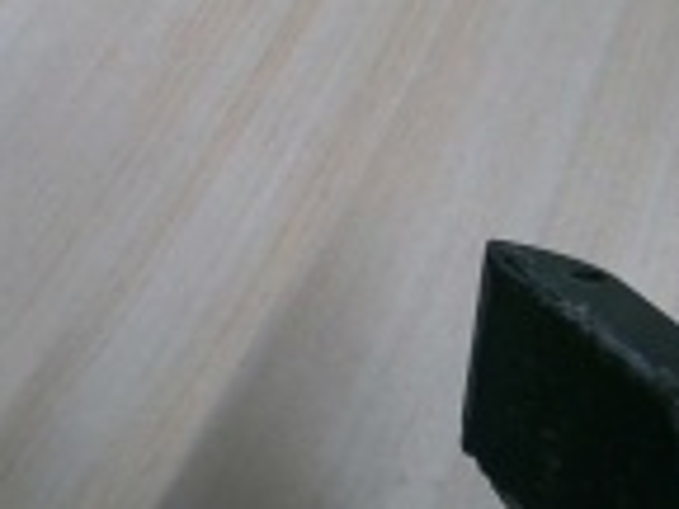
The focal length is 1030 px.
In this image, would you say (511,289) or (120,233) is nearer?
(511,289)

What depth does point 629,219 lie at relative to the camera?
15.6 centimetres

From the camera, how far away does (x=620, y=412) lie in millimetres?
79

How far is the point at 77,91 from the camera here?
0.139 m

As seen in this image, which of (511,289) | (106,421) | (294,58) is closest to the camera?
(511,289)

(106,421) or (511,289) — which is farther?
(106,421)

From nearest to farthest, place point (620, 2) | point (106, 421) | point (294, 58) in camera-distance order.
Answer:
point (106, 421)
point (294, 58)
point (620, 2)

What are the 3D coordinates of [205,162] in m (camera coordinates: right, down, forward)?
(-0.019, -0.013, 0.141)

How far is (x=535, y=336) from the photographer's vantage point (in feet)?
0.288

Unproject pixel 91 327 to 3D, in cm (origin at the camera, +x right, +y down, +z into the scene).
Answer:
(-3.1, 0.9, 12.7)

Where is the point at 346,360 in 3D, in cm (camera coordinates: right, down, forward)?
(0.0, 1.4, 13.5)

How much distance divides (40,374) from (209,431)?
0.87 inches

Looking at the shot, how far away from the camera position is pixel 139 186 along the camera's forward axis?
13.7cm

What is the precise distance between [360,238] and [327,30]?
0.034 m

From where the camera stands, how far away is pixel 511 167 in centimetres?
15.4

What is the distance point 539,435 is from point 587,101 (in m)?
0.086

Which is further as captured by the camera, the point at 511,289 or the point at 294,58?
the point at 294,58

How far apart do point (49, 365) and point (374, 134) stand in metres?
0.057

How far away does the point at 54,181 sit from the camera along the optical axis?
13.3 cm

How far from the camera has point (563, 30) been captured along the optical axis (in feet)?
0.548

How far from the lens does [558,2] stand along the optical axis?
169mm

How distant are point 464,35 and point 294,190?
0.129ft
